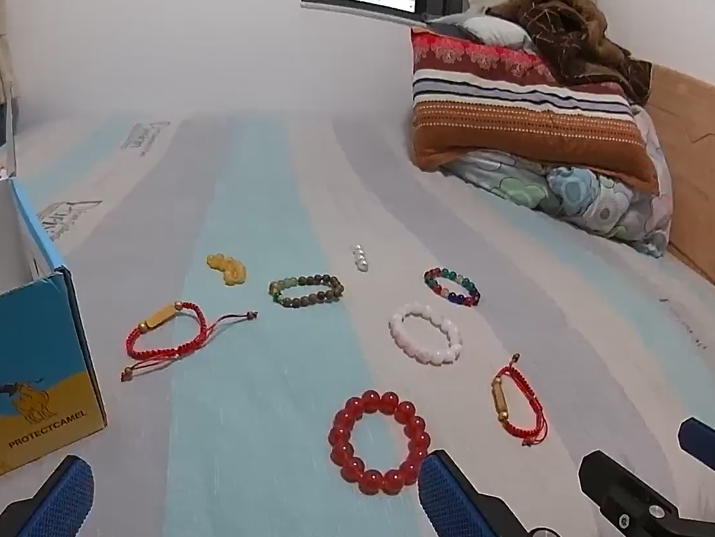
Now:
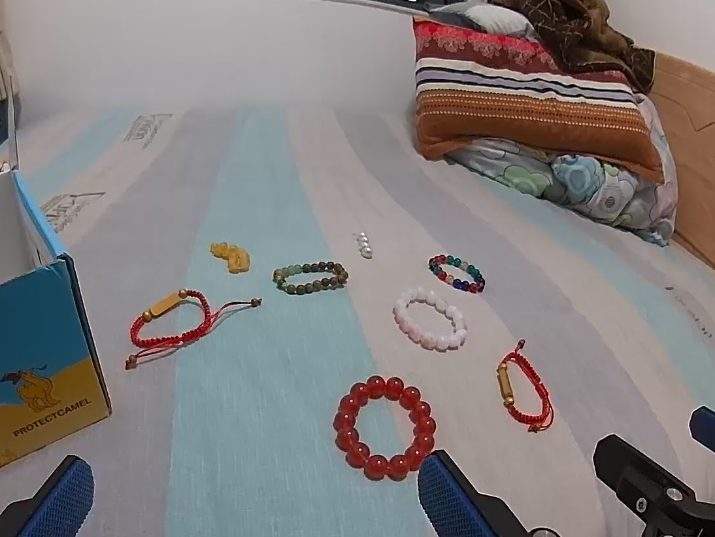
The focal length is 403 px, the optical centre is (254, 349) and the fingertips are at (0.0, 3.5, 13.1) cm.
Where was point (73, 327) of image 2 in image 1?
[70, 340]
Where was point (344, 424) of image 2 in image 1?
[339, 439]
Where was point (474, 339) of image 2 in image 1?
[469, 353]
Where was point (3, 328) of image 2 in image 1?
[1, 341]
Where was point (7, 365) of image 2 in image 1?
[4, 377]
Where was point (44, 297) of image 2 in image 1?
[42, 310]
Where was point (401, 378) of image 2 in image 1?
[396, 392]
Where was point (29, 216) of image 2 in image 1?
[26, 224]
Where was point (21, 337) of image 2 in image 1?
[19, 350]
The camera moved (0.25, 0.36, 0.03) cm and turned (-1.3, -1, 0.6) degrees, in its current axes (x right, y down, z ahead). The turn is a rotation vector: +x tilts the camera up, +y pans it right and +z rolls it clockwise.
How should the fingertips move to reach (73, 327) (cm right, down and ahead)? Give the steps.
Same point in image 1: (70, 340)
Lens distortion: small
Without the rotation = (70, 340) rotated by (1.3, 1, -0.6) degrees = (78, 333)
Disparity in y = 333 - 327 = 6 px, too small to triangulate
Depth by eye ≈ 19.7 cm
Right of the camera ≈ -9.6 cm
Down from the camera ≈ -1.2 cm
From the fingertips = (right, down, depth) - fingertips = (-9.6, -1.2, 19.7) - (0.0, 3.5, 13.1) = (-9.6, -4.7, 6.6) cm
Is that point where the fingertips would close? no
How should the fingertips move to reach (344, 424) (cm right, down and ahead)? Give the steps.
Same point in image 1: (339, 439)
Lens distortion: small
Without the rotation = (339, 439) rotated by (1.3, 1, -0.6) degrees = (347, 429)
Disparity in y = 429 - 424 = 5 px, too small to triangulate
Depth by eye ≈ 24.4 cm
Right of the camera ≈ 5.6 cm
Down from the camera ≈ 4.7 cm
From the fingertips = (right, down, depth) - fingertips = (5.6, 4.7, 24.4) - (0.0, 3.5, 13.1) = (5.6, 1.2, 11.3) cm
Is that point where the fingertips would close? no
